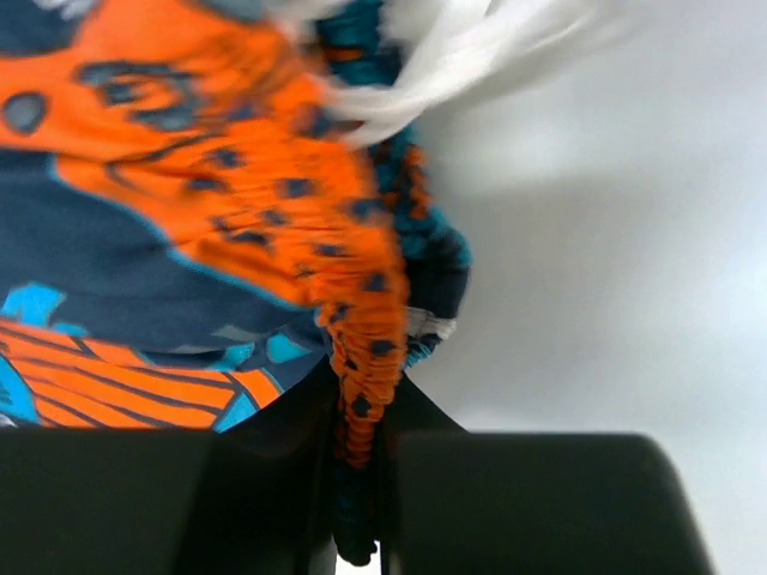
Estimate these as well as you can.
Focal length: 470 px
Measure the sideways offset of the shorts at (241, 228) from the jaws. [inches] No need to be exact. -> 1 inch to the left.
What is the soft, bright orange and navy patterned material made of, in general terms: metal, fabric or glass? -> Fabric
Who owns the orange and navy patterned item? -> The photo doesn't show who owns it, so I can't tell.
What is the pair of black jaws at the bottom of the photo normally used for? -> Gripping
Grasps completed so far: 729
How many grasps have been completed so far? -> 729 grasps
